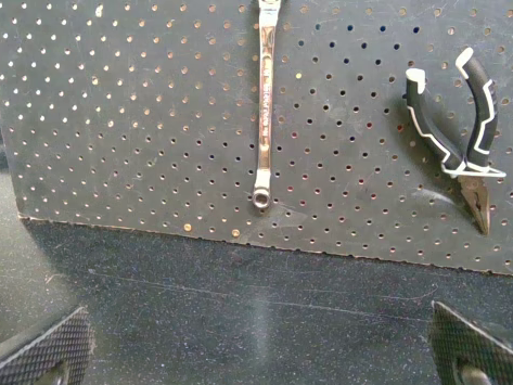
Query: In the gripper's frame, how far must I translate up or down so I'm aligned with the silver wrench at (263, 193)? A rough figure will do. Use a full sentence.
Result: In the gripper frame, the vertical correction needed to align with the silver wrench at (263, 193) is 7 cm down.
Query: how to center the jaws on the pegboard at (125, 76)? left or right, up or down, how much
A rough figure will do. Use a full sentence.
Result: Relative to where the gripper currently aims, the pegboard at (125, 76) lies 14 cm left and 3 cm up.
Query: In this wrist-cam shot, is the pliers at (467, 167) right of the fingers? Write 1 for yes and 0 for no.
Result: 1
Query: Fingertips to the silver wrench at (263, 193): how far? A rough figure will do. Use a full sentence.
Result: The distance from the fingertips to the silver wrench at (263, 193) is 24 cm.
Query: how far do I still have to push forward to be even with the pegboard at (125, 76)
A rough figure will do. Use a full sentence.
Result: The forward distance from the fingertips along the gripper's axis to the pegboard at (125, 76) is 27 cm.
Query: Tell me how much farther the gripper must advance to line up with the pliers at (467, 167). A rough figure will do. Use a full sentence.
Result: The axial distance from the jaws to the pliers at (467, 167) is 21 cm.
